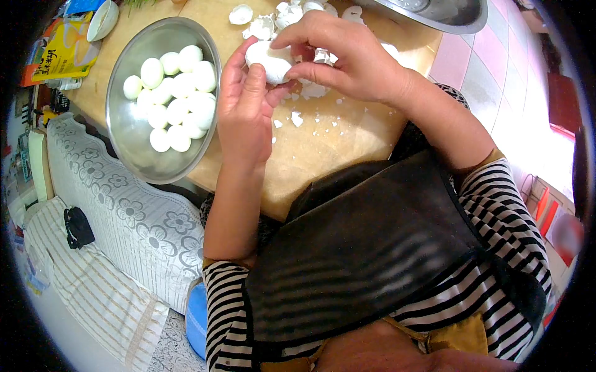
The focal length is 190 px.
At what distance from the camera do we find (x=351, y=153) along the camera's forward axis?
1.046 ft

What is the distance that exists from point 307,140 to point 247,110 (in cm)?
15.3

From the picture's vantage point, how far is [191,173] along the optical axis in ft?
1.115

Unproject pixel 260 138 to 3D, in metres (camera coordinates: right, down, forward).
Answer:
(-0.038, -0.041, 0.207)

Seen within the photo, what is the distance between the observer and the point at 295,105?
293mm

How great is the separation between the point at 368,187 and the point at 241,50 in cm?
22.1

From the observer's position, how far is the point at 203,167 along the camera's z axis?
34.2 cm

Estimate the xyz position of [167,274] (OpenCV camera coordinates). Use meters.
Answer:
(-0.479, 0.370, 0.529)

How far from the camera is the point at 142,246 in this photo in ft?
1.634

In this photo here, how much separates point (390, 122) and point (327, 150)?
12.4 centimetres

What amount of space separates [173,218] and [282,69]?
0.651 metres

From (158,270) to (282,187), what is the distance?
0.652 m

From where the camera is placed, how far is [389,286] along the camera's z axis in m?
0.148

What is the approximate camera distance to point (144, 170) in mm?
249

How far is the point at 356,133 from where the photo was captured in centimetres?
30.7

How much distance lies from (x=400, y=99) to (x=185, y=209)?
75.0cm

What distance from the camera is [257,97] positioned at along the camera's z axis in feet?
0.581

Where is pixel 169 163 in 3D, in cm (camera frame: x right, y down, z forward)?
(-21.7, -2.0, 28.0)
